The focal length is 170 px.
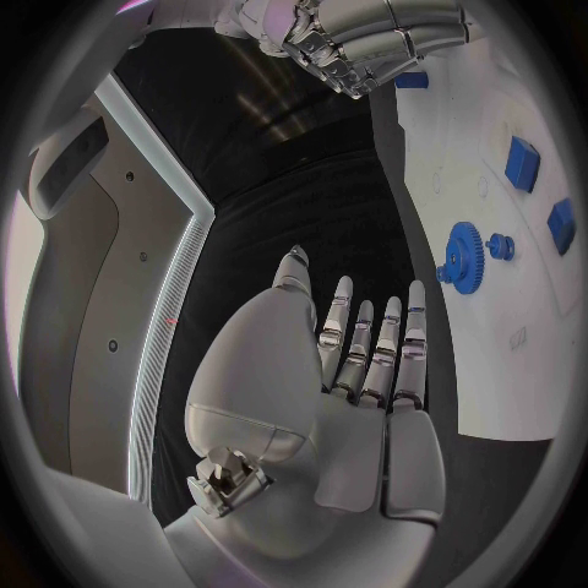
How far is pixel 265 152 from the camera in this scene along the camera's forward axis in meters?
1.03

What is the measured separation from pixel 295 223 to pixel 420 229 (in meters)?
0.72

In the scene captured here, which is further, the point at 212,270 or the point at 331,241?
the point at 212,270

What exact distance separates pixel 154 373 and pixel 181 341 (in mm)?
322

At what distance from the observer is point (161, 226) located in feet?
3.27

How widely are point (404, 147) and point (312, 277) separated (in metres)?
0.54

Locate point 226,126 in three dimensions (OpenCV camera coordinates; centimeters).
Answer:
(-49.9, -95.3, 86.5)

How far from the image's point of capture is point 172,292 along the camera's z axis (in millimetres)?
1095

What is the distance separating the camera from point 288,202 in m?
0.97

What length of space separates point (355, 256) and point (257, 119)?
977 mm

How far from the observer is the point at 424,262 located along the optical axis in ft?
0.71

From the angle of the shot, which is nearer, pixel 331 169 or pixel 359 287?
pixel 359 287

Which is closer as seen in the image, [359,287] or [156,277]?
[359,287]

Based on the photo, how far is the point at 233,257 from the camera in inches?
40.30

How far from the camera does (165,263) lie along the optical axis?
108.2 cm

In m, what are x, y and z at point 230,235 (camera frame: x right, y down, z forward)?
(-0.492, -0.349, 1.142)

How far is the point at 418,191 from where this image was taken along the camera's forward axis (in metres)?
0.19

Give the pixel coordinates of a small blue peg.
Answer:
(499, 245)
